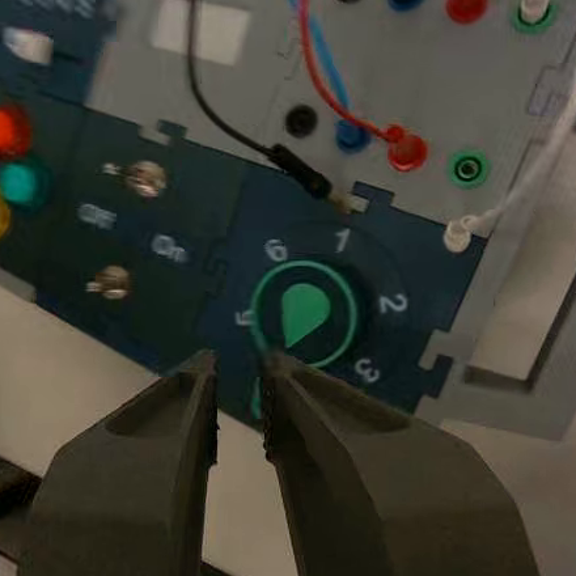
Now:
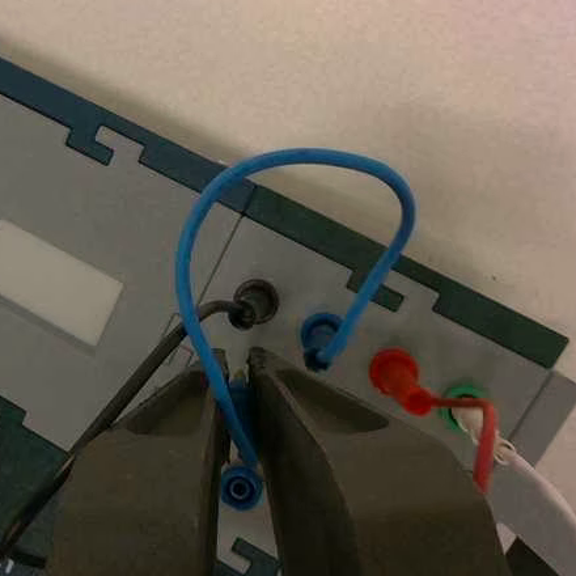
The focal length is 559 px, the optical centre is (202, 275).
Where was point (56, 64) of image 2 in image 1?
out of view
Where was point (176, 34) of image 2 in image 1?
out of view
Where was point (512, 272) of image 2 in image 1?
out of view
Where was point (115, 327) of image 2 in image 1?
[246, 45]
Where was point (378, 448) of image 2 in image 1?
on the gripper
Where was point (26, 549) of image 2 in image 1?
[191, 237]
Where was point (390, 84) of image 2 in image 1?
out of view
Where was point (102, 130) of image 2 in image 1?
out of view
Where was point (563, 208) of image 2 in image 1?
out of view
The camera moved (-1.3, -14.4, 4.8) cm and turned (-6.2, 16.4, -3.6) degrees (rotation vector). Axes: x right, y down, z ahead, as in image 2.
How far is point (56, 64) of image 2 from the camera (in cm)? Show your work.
Same point in image 1: out of view, so can't triangulate
Estimated depth ≈ 18.9 cm
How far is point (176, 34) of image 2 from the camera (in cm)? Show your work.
Same point in image 1: out of view, so can't triangulate
Estimated depth ≈ 18.0 cm
